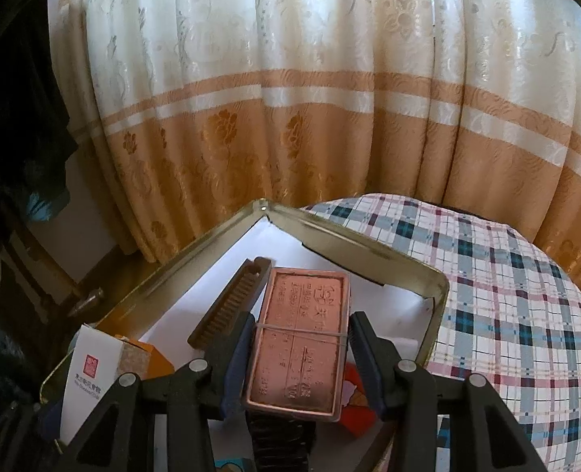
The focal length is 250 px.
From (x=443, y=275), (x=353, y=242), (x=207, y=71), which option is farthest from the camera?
(x=207, y=71)

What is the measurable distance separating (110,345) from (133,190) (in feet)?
2.721

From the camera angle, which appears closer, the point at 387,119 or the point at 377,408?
the point at 377,408

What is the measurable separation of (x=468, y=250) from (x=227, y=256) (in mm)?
275

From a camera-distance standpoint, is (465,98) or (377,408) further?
(465,98)

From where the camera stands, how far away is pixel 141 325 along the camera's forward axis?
0.565ft

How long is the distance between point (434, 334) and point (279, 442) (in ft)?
0.370

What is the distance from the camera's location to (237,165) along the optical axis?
1.804 feet

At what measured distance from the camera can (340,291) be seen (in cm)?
11.5

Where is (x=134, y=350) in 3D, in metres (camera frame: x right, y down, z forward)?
(-0.078, 0.055, 0.095)

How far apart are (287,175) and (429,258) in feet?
0.922

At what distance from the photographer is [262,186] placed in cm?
61.7

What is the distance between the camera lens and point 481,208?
0.308 metres

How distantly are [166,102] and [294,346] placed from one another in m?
0.609

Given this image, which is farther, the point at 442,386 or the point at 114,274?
the point at 114,274

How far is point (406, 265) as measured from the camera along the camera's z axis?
7.28 inches

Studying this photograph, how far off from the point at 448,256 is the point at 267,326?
0.234 metres

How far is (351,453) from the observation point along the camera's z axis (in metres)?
0.108

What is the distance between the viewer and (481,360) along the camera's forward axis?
14.6 cm

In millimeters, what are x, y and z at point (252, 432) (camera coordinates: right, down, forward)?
(-20, 97, 95)

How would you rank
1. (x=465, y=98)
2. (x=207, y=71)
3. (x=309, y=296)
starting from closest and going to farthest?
(x=309, y=296)
(x=465, y=98)
(x=207, y=71)

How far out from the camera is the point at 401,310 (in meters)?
0.188

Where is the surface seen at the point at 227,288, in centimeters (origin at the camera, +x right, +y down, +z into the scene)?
(-5.2, 4.3, 19.6)
